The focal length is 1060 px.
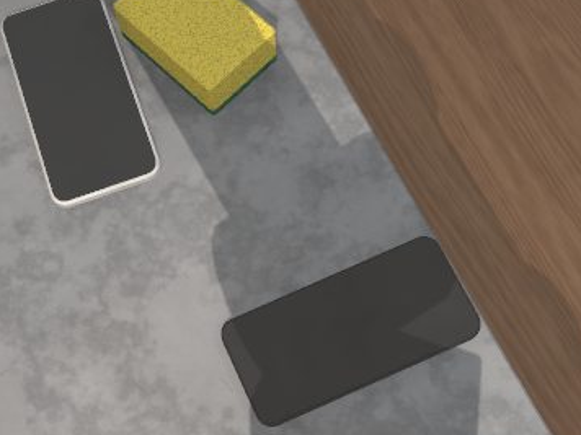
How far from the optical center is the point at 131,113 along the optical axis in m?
0.717

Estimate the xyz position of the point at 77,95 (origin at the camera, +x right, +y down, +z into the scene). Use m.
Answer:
(-0.146, -0.084, 0.723)

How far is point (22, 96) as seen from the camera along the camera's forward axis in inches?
28.53

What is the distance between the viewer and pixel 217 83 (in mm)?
692

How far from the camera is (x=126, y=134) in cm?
71.1

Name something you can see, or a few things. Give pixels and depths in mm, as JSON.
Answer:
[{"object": "sponge", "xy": [196, 31], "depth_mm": 704}, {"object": "phone", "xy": [350, 331], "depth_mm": 658}]

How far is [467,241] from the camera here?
1.367 m

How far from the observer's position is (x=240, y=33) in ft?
2.307

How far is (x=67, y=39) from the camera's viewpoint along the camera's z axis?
2.428ft

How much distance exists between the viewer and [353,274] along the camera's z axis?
67.2 centimetres
